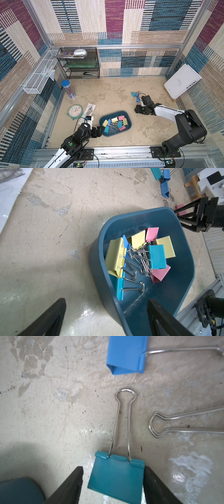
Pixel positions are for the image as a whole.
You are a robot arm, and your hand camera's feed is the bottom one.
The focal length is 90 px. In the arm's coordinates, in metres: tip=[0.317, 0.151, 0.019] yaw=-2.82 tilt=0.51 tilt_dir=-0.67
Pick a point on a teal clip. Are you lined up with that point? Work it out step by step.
Teal clip: pixel (116, 478)
Going straight down, the gripper lands at: (113, 473)
Error right in the picture ~ 0.005 m
Error up in the picture ~ -0.001 m
Picture right, in the arm's axes = (cos(yaw), sin(yaw)) = (cos(-2.82), sin(-2.82)) = (-0.949, -0.316)
Picture up, in the arm's axes = (-sin(yaw), cos(yaw)) = (0.316, -0.949)
Move = error right * picture right + error up * picture up = 0.005 * (-0.949, -0.316) + (-0.001) * (0.316, -0.949) = (-0.005, -0.001) m
New position = tip + move = (0.317, 0.151) + (-0.005, -0.001) = (0.312, 0.150) m
Distance to move = sqrt((-0.005)**2 + (-0.001)**2) = 0.005 m
Lined up (within 0.02 m)? 0.005 < 0.02, so yes
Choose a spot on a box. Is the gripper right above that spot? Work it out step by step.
Box: pixel (8, 490)
Going straight down, the gripper lands at: (113, 473)
Error right in the picture ~ -0.141 m
Error up in the picture ~ -0.040 m
Picture right, in the arm's axes = (cos(yaw), sin(yaw)) = (cos(-2.82), sin(-2.82)) = (-0.949, -0.316)
Picture up, in the arm's axes = (-sin(yaw), cos(yaw)) = (0.316, -0.949)
Move = error right * picture right + error up * picture up = -0.141 * (-0.949, -0.316) + (-0.040) * (0.316, -0.949) = (0.121, 0.083) m
New position = tip + move = (0.317, 0.151) + (0.121, 0.083) = (0.438, 0.234) m
Distance to move = sqrt(0.121**2 + 0.083**2) = 0.147 m
Lined up (within 0.02 m)? 0.147 >= 0.02, so no
